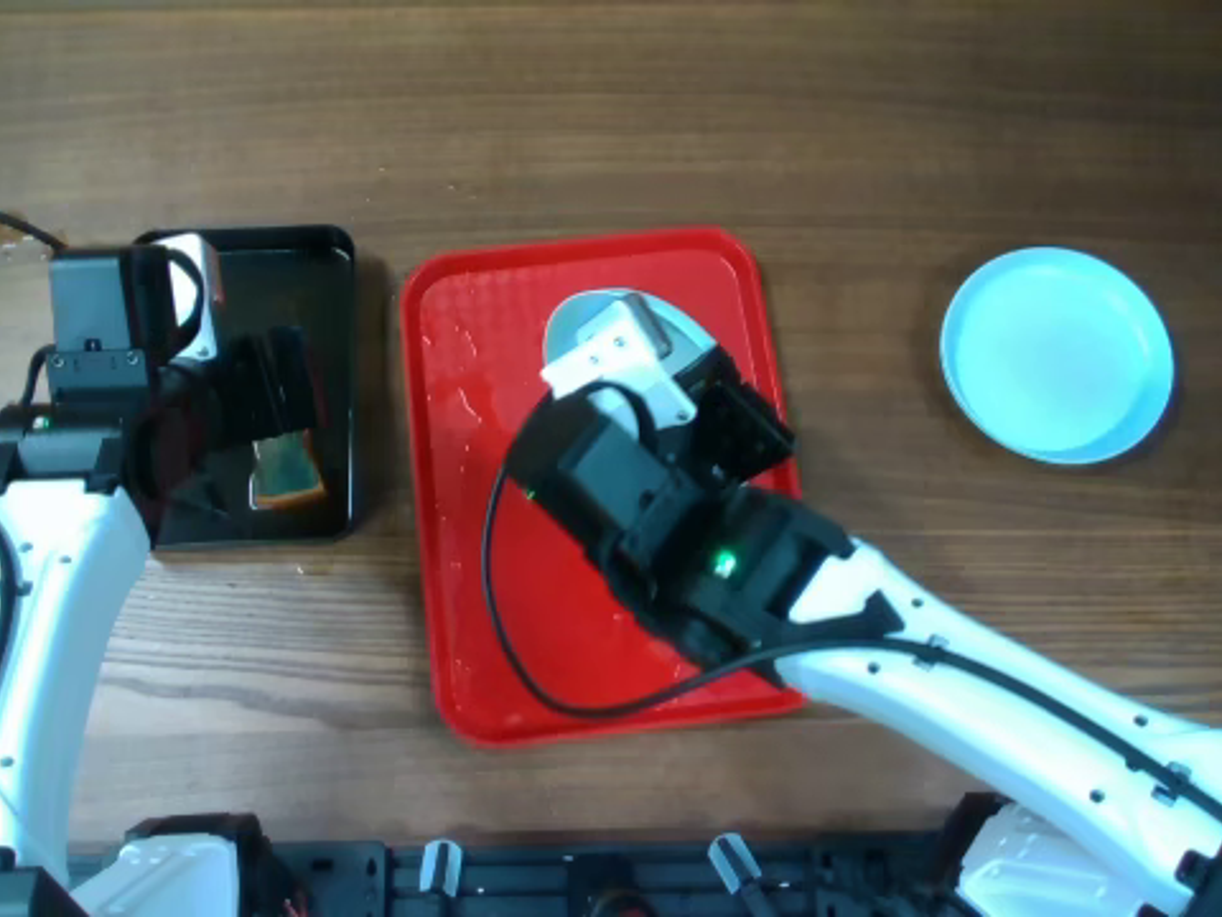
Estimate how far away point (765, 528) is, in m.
0.526
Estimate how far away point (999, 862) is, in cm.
64.2
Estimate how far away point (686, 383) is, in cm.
66.4
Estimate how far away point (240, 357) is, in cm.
70.6
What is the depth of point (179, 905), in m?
0.603
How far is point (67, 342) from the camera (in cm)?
58.2
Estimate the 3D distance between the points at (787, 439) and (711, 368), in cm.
5.8
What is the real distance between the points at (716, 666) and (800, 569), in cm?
5.9
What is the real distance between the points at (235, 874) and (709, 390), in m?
0.391
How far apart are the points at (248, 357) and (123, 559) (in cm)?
20.9
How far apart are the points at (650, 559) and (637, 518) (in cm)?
2.1
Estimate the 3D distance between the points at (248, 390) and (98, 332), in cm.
13.8
